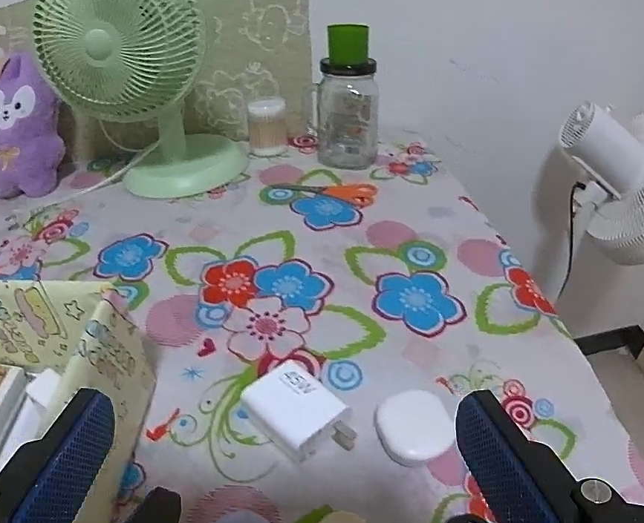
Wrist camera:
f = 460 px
camera distance: point (418, 222) less than point (385, 308)?
nope
Okay, point (9, 15) versus point (600, 460): which one's closer to the camera?
point (600, 460)
For point (408, 21) and point (642, 475), whose distance to the camera is larger?
point (408, 21)
In this photo, does point (73, 284) lie less than 0.17 m from the point the shot was taken from?
nope
Length of the straight line joining point (9, 15) and point (600, 460) in m? Roughly is fine.
0.87 m
Judging from the image, how far is point (408, 21) from point (385, 308) in m? Roughly is fine.
0.48 m
Point (642, 475) to point (73, 284), how far in m? Roughly is fine.
0.40 m
